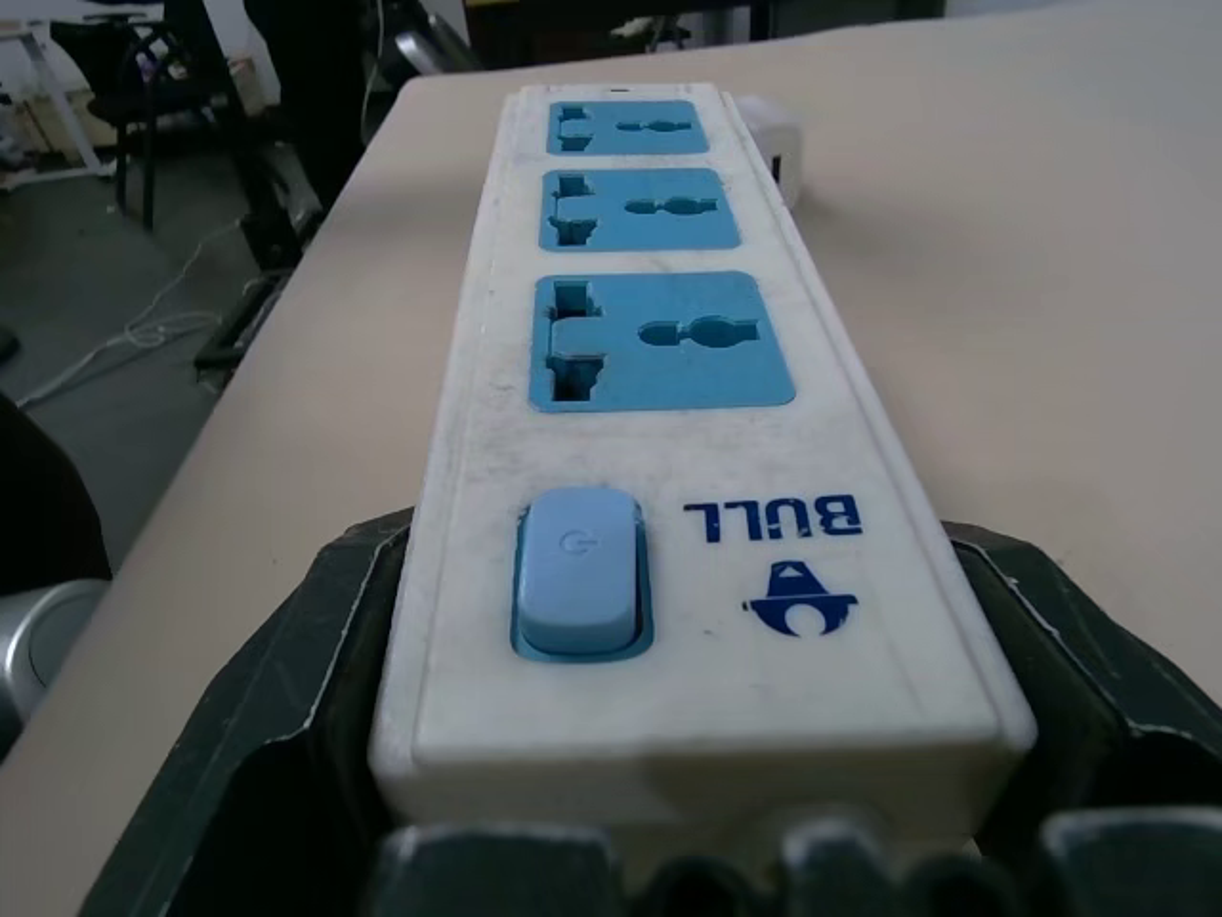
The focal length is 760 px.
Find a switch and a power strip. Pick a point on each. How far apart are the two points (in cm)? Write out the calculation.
Switch: pixel (575, 597), depth ≈ 6.4 cm
Power strip: pixel (690, 621), depth ≈ 6.5 cm
Difference in the image plane ≈ 1.0 cm
Depth difference = 6.5 - 6.4 = 0.1 cm
Distance = √(difference in the image plane² + depth difference²) = √(1.0² + 0.1²) = 1.0 cm
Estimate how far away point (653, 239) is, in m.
0.114
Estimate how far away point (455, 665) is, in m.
0.062
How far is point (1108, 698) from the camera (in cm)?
5.8
